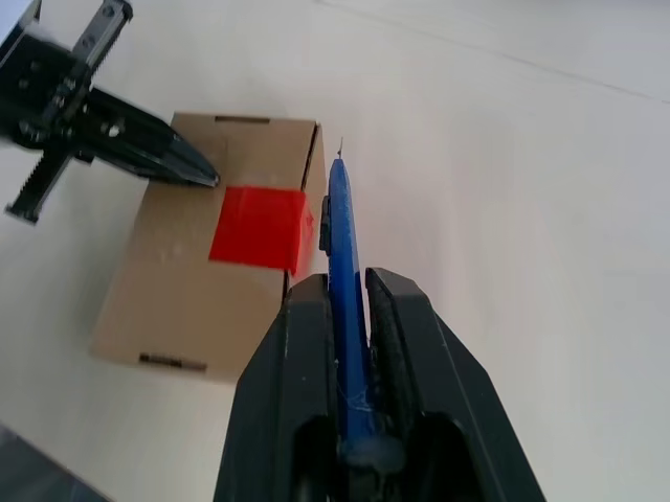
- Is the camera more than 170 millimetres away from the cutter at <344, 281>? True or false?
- false
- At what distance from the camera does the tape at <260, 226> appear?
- 209 millimetres
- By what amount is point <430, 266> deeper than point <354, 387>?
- 192 millimetres
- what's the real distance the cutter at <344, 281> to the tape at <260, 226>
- 130 millimetres
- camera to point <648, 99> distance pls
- 297 millimetres
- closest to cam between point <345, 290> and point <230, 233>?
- point <345, 290>
